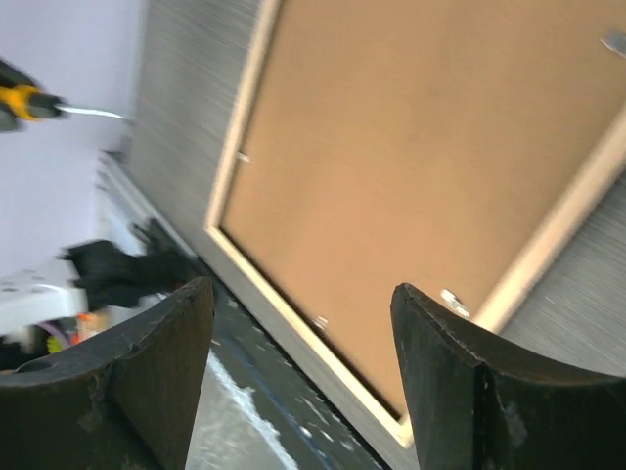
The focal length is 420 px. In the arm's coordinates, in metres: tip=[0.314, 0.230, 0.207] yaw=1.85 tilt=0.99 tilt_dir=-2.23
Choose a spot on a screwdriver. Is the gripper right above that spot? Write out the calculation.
Screwdriver: at (33, 105)
Spot straight below the gripper: (493, 237)
Gap right in the picture ≈ -0.179 m
Gap up in the picture ≈ 0.083 m
Picture right, in the arm's axes = (cos(yaw), sin(yaw)) = (cos(1.85), sin(1.85)) = (-0.276, 0.961)
Picture up, in the arm's axes = (-sin(yaw), cos(yaw)) = (-0.961, -0.276)
Move = gap right × picture right + gap up × picture up = -0.179 × (-0.276, 0.961) + 0.083 × (-0.961, -0.276) = (-0.030, -0.195) m
Target = tip + move = (0.314, 0.230) + (-0.030, -0.195) = (0.284, 0.035) m
Length of the move = √((-0.030)² + (-0.195)²) = 0.197 m
Lined up (within 0.02 m)? 0.197 ≥ 0.02, so no
